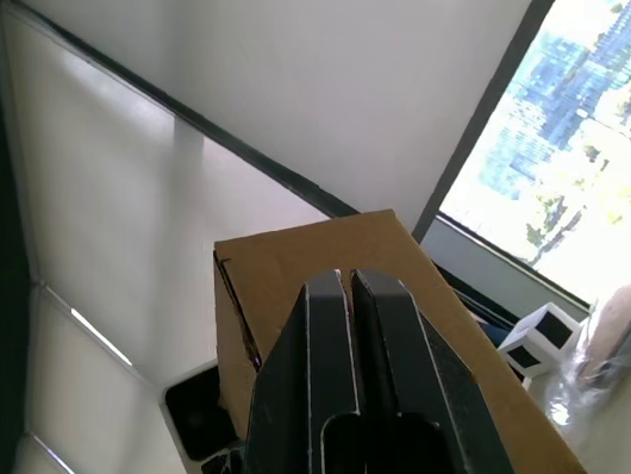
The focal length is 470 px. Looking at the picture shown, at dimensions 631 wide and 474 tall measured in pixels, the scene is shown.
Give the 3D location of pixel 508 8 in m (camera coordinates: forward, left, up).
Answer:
(0.507, -0.209, 0.246)

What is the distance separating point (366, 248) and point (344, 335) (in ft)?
0.214

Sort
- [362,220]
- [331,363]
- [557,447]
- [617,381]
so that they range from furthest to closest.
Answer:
1. [617,381]
2. [362,220]
3. [557,447]
4. [331,363]

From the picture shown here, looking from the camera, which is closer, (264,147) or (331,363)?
(331,363)

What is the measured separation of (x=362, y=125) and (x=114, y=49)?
1.615 ft

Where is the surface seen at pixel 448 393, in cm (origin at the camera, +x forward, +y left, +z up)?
(6.6, -1.9, -2.2)

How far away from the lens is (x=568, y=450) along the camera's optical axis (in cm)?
10.8

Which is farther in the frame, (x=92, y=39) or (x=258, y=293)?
(x=92, y=39)

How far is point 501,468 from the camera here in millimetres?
59

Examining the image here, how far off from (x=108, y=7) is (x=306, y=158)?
441 millimetres

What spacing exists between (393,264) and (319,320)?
0.066m

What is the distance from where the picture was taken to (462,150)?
0.643m

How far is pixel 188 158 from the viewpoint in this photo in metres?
0.872

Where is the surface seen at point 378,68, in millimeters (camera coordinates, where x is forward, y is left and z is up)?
(624, -82, 222)

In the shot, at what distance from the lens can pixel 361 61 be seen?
629 mm

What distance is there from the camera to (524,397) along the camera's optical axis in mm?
118

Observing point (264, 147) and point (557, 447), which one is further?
point (264, 147)

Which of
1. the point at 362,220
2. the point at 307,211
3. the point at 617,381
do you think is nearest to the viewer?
the point at 362,220

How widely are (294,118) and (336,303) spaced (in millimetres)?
682

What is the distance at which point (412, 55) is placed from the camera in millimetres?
592

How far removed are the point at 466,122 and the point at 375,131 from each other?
12.7 centimetres

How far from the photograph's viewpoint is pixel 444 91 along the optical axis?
0.598 metres

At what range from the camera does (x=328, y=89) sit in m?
0.678
